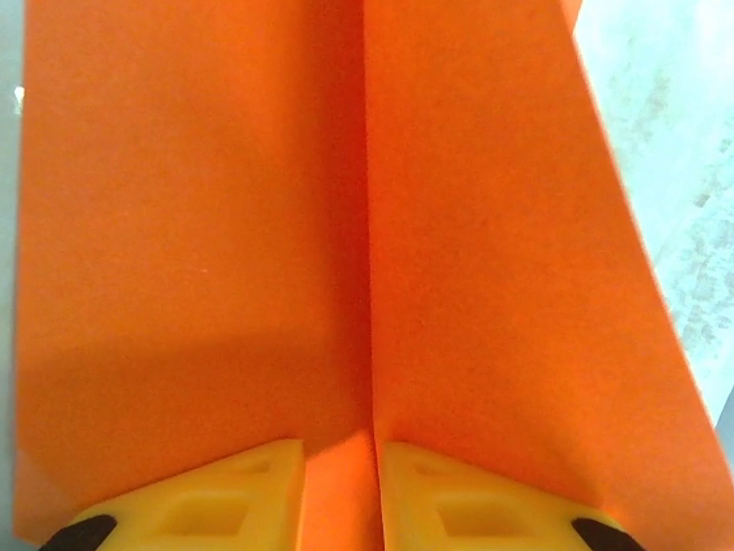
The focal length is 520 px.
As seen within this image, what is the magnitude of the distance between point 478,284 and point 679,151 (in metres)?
0.14

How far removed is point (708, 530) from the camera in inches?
2.71

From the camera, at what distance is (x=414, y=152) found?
0.08 metres

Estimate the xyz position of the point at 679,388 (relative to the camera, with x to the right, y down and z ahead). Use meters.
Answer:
(0.038, 0.014, 0.064)

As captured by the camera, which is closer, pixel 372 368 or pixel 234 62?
pixel 234 62

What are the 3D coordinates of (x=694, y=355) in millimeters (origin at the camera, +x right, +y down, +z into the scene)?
(187, 46, 303)

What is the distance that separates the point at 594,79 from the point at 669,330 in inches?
3.17

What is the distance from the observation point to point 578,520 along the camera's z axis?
64 mm

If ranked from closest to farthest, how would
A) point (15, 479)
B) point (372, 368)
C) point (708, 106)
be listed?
point (15, 479)
point (372, 368)
point (708, 106)

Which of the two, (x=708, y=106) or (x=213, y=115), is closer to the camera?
(x=213, y=115)

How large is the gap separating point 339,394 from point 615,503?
1.70 inches

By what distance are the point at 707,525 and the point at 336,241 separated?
6.4cm

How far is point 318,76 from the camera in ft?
0.24

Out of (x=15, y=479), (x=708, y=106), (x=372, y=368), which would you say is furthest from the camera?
(x=708, y=106)

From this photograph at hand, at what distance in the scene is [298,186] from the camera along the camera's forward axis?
0.244 feet

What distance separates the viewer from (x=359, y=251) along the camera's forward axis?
0.286ft

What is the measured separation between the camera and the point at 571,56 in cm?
6.4

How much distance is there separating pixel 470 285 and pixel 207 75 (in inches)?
1.78

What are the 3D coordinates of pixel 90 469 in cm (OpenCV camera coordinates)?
(-3.5, 2.4, 6.2)

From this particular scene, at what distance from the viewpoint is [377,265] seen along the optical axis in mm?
88

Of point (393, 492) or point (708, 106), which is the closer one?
point (393, 492)

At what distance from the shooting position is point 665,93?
153 millimetres
